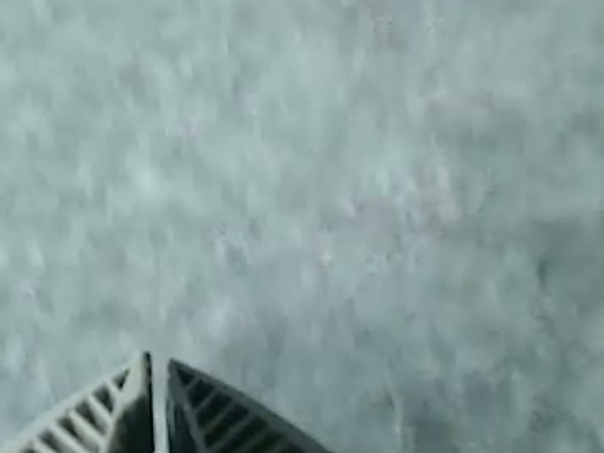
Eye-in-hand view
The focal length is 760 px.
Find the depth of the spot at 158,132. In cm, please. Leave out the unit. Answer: 17.6
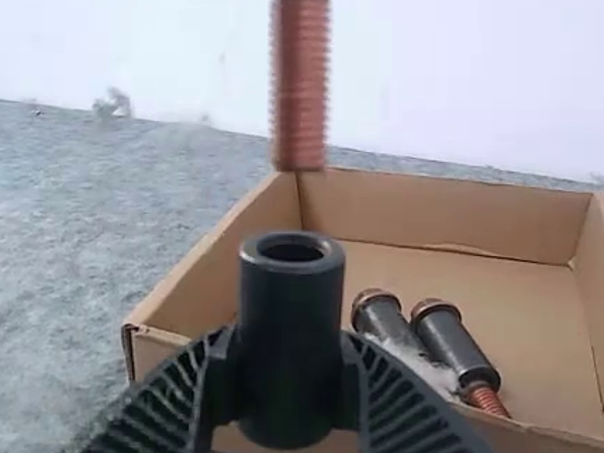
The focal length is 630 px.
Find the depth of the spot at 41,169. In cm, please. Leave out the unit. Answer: 42.7
